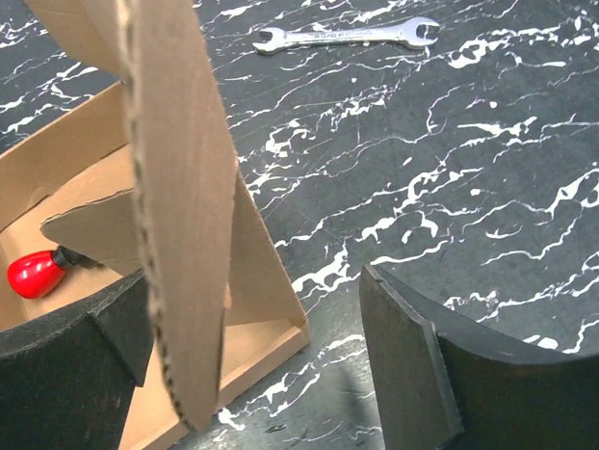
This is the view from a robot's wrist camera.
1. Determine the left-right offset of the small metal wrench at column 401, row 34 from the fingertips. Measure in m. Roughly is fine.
0.13m to the right
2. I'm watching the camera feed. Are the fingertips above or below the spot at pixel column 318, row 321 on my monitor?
above
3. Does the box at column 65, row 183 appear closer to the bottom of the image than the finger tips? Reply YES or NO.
NO
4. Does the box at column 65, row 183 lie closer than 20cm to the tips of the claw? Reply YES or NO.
NO
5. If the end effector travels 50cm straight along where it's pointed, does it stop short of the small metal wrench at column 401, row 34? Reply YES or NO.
NO
